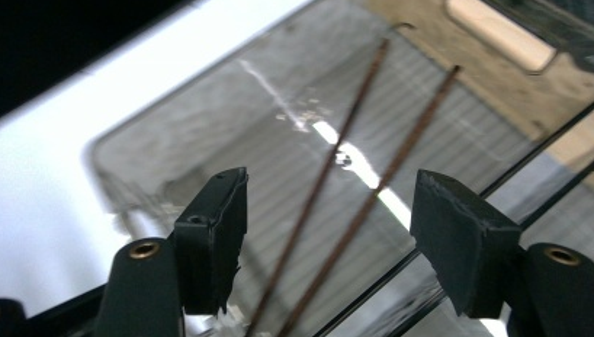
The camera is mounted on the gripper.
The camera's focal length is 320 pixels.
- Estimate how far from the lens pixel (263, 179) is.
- 240 mm.
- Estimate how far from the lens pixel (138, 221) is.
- 183 mm.
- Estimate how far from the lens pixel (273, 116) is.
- 258 mm.
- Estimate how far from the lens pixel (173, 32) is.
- 312 mm.
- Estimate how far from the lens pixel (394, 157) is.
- 229 mm.
